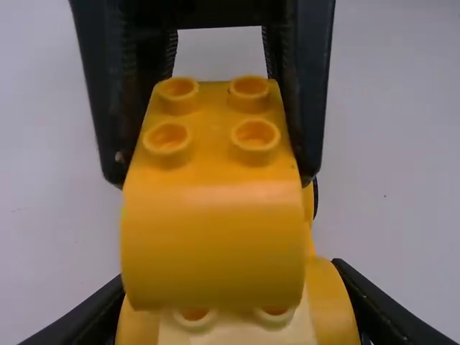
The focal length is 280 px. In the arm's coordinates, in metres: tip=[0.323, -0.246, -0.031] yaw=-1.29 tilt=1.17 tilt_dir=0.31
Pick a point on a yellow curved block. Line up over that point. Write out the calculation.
Yellow curved block: pixel (212, 238)
Where the gripper would land: (237, 277)
Error right in the picture ≈ 0.000 m
Error up in the picture ≈ -0.011 m, after correcting for the viewing angle (in raw pixels, the point is above the landing spot)
Picture right, in the arm's axes = (cos(yaw), sin(yaw)) = (cos(-1.29), sin(-1.29)) = (0.277, -0.961)
Picture up, in the arm's axes = (-sin(yaw), cos(yaw)) = (0.961, 0.277)
Move = error right × picture right + error up × picture up = 0.000 × (0.277, -0.961) + (-0.011) × (0.961, 0.277) = (-0.011, -0.003) m
New position = tip + move = (0.323, -0.246) + (-0.011, -0.003) = (0.312, -0.249) m
Length of the move = √((-0.011)² + (-0.003)²) = 0.011 m
Lined up before the move (within 0.02 m)? 0.011 < 0.02, so yes
